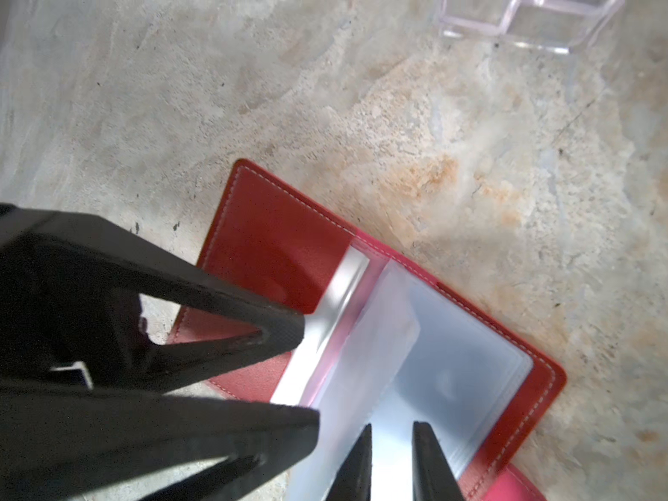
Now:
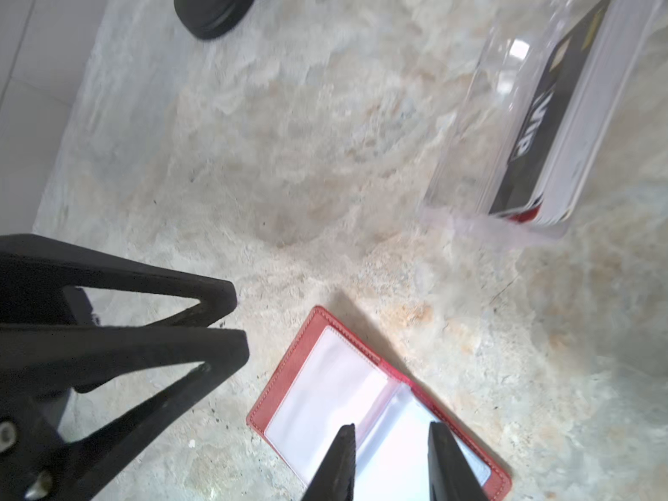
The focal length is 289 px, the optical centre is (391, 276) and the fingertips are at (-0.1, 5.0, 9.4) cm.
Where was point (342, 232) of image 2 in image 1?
[325, 75]
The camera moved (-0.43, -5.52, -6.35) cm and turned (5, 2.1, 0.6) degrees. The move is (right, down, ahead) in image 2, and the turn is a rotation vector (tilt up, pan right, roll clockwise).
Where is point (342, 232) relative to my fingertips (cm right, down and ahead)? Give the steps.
Match in image 1: (325, 75)
Lens distortion: small
Corrected for the turn = (325, 75) rotated by (-5, -2.1, -0.6) degrees = (316, 110)
Shift in y = 110 - 232 = -122 px
Pixels from centre = 110 - 276 = -166 px
Depth = (focal length × move down - pixels from centre × move ahead) / shift = (289 × (-5.52) - (-166) × (-6.35)) / (-122) = (-1595.28 - 1054.1) / (-122) = -2649.38 / (-122) = 21.7 cm
Right of the camera ≈ -3.7 cm
Down from the camera ≈ -3.1 cm
Offset = (right, down, depth) - fingertips = (-3.7, -3.1, 21.7) - (-0.1, 5.0, 9.4) = (-3.6, -8.1, 12.3) cm
Between the fingers? no
